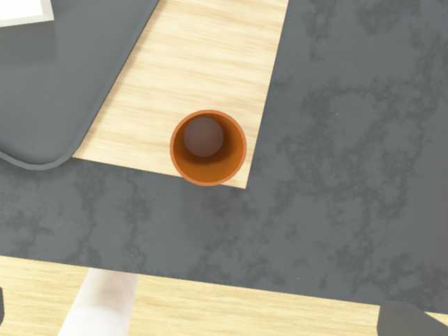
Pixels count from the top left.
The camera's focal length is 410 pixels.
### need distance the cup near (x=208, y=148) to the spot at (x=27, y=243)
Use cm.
22.2 centimeters.

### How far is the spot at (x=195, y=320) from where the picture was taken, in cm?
138.2 centimeters.

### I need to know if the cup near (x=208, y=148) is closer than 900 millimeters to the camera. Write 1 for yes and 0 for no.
1

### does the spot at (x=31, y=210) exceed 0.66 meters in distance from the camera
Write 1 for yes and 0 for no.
0

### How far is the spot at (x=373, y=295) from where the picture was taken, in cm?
49.5 centimeters.

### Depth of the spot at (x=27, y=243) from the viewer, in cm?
43.7 centimeters.

